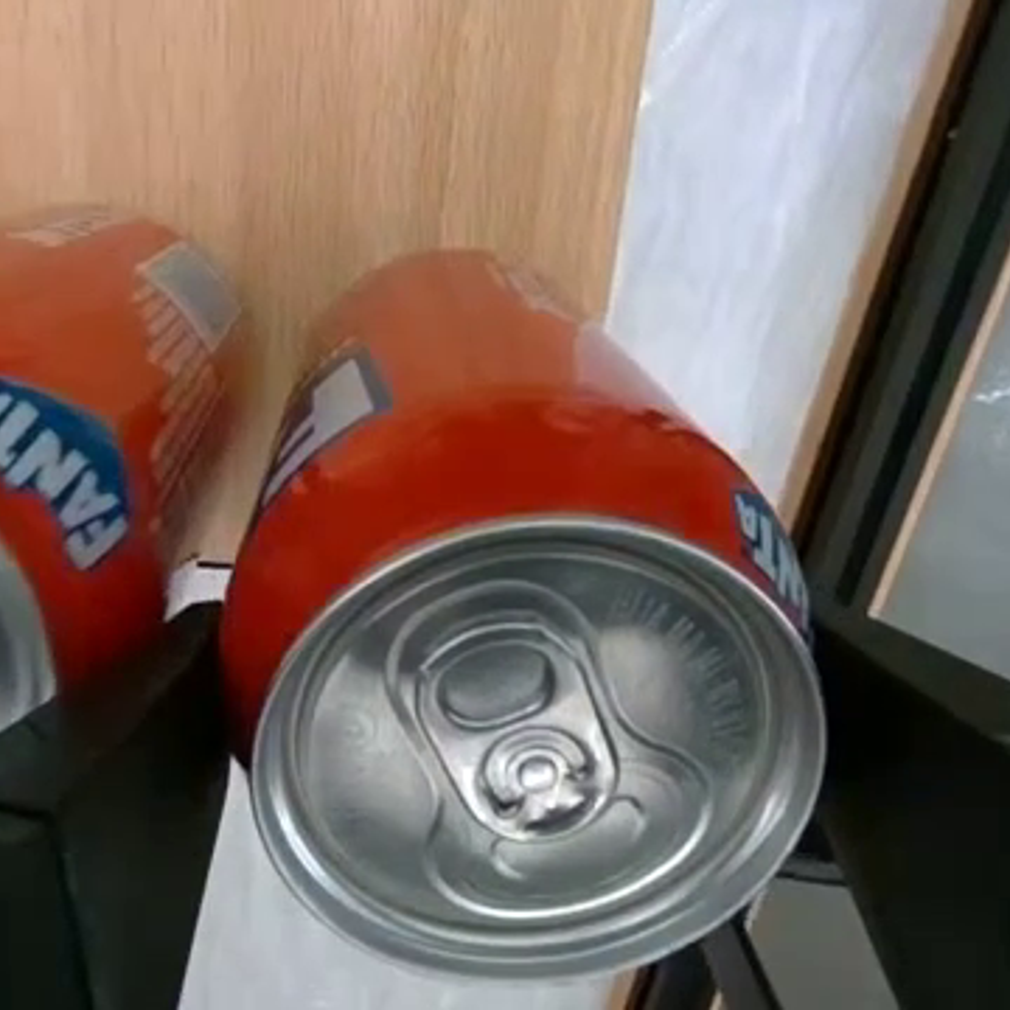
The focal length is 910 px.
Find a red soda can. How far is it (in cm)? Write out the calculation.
Pixel: (517, 669)
Opposite edges: (224, 650), (799, 575)
Size in the image = sqrt((799 - 224)^2 + (650 - 575)^2) = 580 px
Physical size: about 5.8 cm
Depth = focal length * physical size / size in the image = 910 * 5.8 / 580 = 9.1 cm
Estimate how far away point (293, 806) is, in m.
0.088
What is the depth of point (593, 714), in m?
0.089
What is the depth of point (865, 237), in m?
0.235
